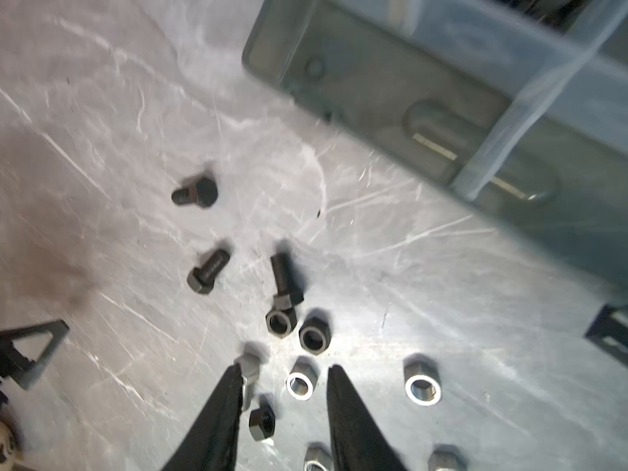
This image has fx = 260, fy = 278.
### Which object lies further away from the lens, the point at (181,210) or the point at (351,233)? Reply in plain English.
It's the point at (181,210).

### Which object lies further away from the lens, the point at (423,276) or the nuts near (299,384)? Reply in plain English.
It's the nuts near (299,384).

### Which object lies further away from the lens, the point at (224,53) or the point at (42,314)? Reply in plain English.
It's the point at (42,314).

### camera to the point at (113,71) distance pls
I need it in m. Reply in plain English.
0.238 meters, roughly.

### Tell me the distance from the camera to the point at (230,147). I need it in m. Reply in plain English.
It's roughly 0.220 meters from the lens.

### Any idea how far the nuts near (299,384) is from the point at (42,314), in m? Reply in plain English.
Roughly 0.388 meters.

